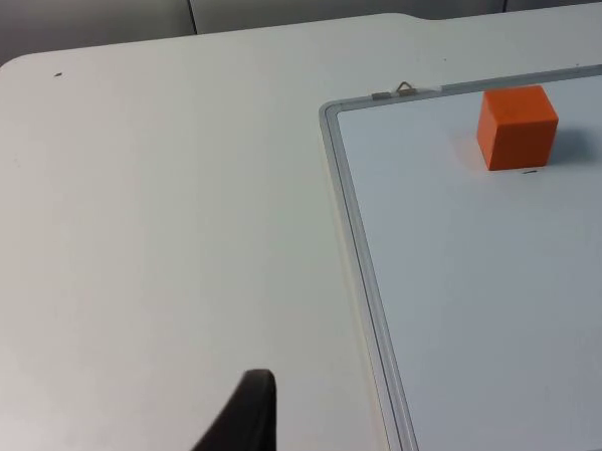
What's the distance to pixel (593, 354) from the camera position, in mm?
Roughly 413 mm

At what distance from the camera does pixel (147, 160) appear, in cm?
Roughly 59.5 cm

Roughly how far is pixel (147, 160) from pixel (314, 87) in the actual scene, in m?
Roughly 0.191 m

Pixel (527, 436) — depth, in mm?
Roughly 380 mm

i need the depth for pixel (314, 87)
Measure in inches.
Roughly 25.8 in

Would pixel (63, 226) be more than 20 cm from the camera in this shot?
Yes

